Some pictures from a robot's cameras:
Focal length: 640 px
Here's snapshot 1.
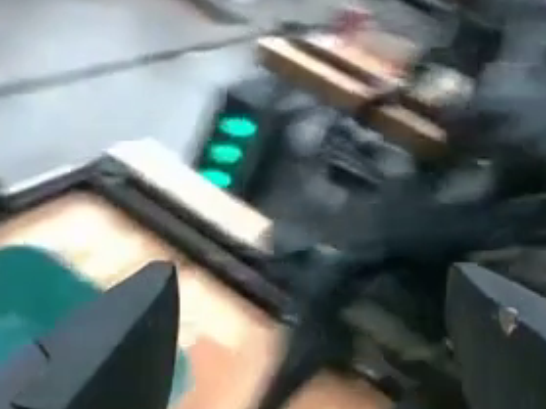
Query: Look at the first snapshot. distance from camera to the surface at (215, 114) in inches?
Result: About 93.5 inches.
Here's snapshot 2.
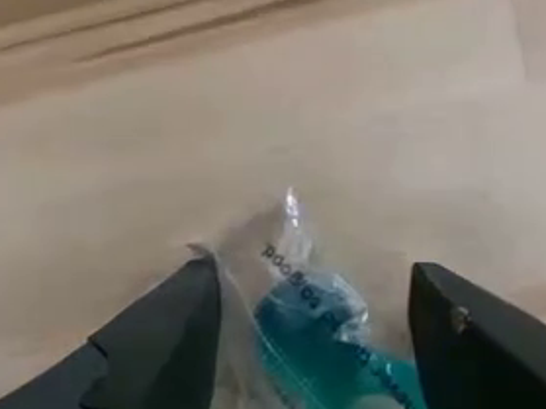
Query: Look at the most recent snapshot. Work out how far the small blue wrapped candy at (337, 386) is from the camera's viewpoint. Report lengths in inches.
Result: It's roughly 4.0 inches from the lens.
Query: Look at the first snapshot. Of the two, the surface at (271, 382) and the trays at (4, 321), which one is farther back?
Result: The trays at (4, 321) is further away.
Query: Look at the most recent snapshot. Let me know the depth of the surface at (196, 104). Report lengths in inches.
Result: I'd say 3.9 inches.
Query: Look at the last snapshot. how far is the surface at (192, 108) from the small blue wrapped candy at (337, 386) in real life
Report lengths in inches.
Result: approx 2.0 inches
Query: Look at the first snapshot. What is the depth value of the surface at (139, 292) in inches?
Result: Looks like 3.5 inches.
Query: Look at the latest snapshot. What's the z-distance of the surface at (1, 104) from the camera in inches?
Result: I'd estimate 3.7 inches.
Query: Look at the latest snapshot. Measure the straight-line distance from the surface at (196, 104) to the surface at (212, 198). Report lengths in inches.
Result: I'd say 0.6 inches.
